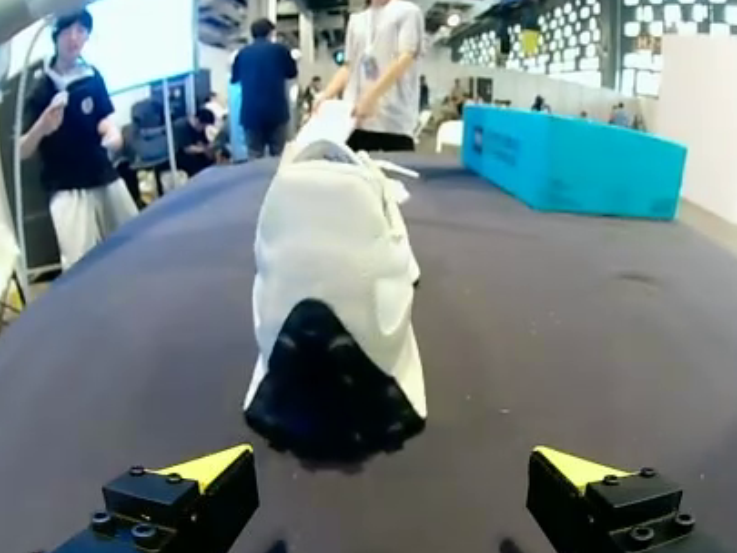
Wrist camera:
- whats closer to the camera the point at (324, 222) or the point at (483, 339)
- The point at (324, 222)
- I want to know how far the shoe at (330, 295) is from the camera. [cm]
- 13.5 cm
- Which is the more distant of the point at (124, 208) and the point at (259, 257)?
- The point at (124, 208)
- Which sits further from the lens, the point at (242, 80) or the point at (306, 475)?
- The point at (242, 80)
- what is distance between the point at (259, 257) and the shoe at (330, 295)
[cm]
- 3.3 cm
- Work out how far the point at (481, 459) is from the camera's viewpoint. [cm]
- 15.4 cm
